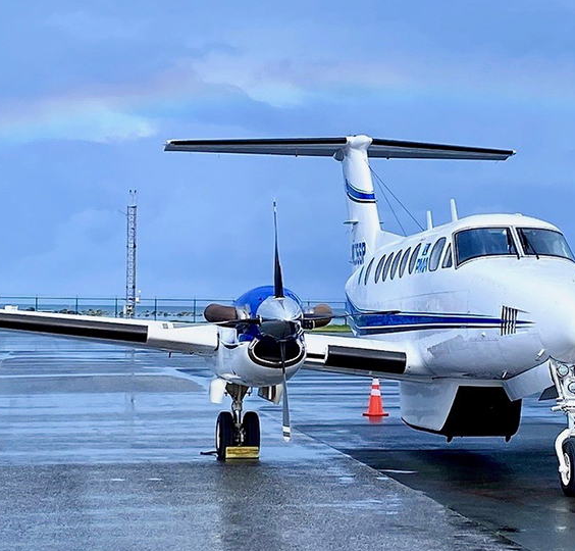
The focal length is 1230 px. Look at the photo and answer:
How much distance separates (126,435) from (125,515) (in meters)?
7.77

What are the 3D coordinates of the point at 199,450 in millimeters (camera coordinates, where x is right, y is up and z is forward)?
(-1227, -2436, 17195)

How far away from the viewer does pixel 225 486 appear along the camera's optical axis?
1341cm

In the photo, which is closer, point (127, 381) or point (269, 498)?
point (269, 498)

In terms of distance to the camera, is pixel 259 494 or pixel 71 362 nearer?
pixel 259 494

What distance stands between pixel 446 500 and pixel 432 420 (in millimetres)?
3774

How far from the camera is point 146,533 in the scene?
10.4 meters

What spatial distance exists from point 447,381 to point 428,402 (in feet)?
2.13

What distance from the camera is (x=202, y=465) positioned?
50.5 ft

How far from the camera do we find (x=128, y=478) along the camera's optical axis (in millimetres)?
14013

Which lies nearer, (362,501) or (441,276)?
(362,501)

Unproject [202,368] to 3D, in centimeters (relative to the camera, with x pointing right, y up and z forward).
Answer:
(-290, -319, 4223)

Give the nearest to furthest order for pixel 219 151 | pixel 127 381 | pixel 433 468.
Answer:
1. pixel 433 468
2. pixel 219 151
3. pixel 127 381

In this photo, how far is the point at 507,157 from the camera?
81.5 ft

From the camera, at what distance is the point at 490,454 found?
16.7 m

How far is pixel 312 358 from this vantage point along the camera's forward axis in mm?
15707

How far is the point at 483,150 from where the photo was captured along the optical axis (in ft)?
80.4

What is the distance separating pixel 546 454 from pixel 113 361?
101ft

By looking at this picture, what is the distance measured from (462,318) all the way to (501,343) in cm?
91

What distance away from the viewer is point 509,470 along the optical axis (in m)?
14.8

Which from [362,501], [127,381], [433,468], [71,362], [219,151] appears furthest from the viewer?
[71,362]

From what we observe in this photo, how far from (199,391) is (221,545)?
66.3 feet

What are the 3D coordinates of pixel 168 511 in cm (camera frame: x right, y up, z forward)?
(-111, -221, 1157)
